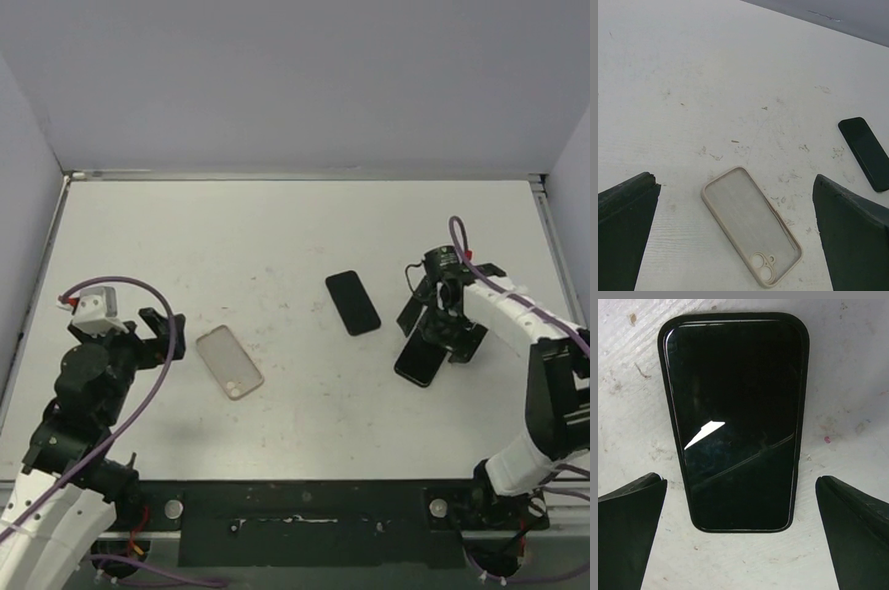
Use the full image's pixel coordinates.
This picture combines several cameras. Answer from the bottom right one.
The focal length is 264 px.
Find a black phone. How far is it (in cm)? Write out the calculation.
Location: (735, 420)
Endpoints: (671, 422), (802, 422)
Apparent size = 802 - 671 = 131 px
True size ~ 7.5 cm
Depth = focal length * true size / apparent size = 264 * 7.5 / 131 = 15.1 cm
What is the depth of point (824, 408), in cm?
15.7
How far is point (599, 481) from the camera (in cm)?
19.5
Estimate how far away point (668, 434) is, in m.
0.17
